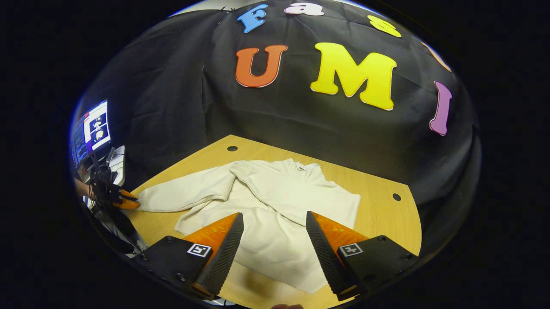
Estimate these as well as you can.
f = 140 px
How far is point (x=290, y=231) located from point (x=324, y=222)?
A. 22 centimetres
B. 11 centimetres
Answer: A.
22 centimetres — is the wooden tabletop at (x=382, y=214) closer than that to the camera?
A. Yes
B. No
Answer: B.
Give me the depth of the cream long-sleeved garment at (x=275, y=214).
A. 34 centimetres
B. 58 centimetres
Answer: A.
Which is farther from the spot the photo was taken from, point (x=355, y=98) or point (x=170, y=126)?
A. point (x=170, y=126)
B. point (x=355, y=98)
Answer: A.
